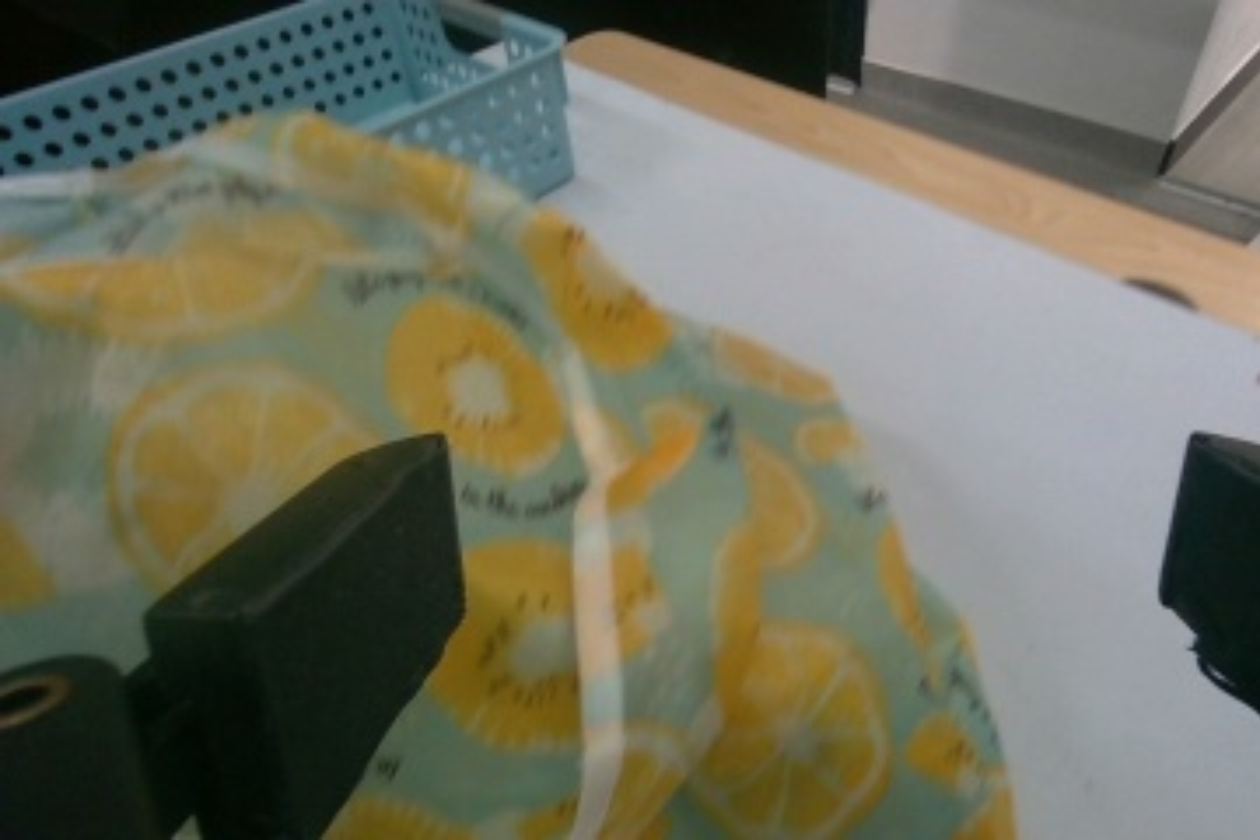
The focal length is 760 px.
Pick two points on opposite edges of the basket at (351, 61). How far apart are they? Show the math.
True size ~ 28.6 cm
Edges: (58, 84), (565, 100)
Size in pixels = sqrt((565 - 58)**2 + (100 - 84)**2) = 507 px
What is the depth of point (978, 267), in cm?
39.1
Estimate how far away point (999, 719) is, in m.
0.240
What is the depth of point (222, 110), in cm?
48.7
